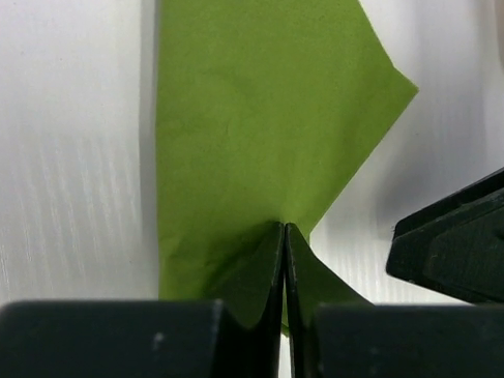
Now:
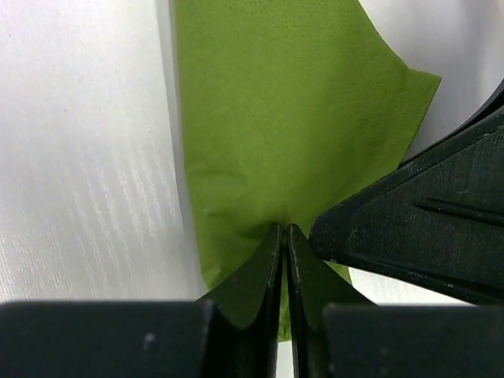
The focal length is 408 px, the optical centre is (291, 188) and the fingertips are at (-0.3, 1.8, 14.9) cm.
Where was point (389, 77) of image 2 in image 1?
[375, 71]
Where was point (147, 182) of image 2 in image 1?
[109, 176]
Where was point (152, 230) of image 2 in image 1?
[109, 233]
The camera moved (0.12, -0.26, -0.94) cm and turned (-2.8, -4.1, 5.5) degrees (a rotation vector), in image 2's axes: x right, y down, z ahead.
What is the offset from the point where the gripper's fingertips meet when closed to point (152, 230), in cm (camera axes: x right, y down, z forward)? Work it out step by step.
Match in image 1: (109, 233)
Lens distortion: small
With the camera's turn undone = (109, 233) rotated by (2.8, 4.1, -5.5) degrees = (148, 227)
Shift in x = 148 - 152 = -4 px, too small to triangulate
Estimated depth ≈ 14.4 cm
Right of the camera = (x - centre x) · depth / focal length = (152 - 291) · 14.4 / 408 = -4.9 cm
Down from the camera = (y - centre y) · depth / focal length = (230 - 188) · 14.4 / 408 = 1.5 cm
From the fingertips = (right, down, depth) - fingertips = (-4.9, 1.5, 14.4) - (-0.3, 1.8, 14.9) = (-4.6, -0.3, -0.5) cm
Between the fingers? maybe
